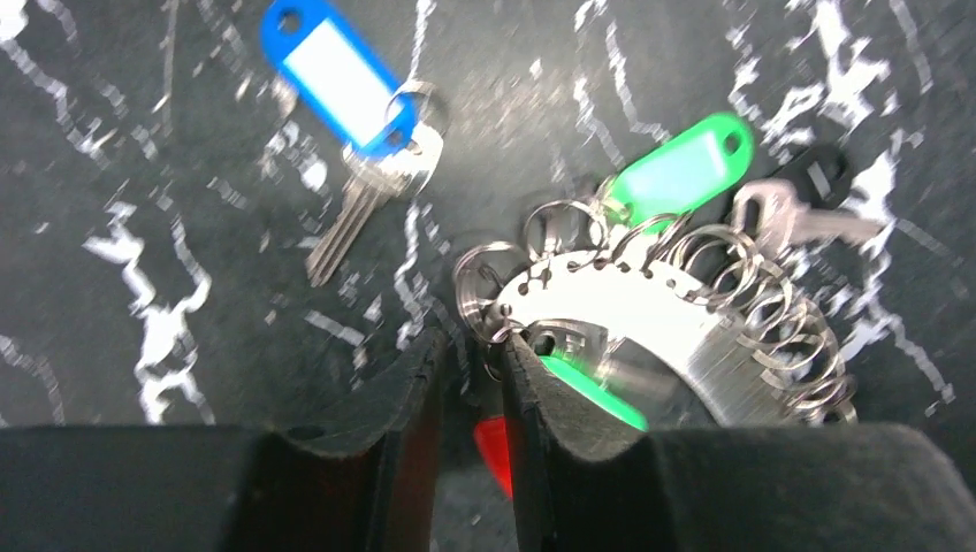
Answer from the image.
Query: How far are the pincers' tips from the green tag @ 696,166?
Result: 8.5 cm
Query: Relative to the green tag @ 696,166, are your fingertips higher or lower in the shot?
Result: lower
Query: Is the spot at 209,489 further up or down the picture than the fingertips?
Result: down
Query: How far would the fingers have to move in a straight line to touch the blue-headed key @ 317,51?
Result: 9.0 cm
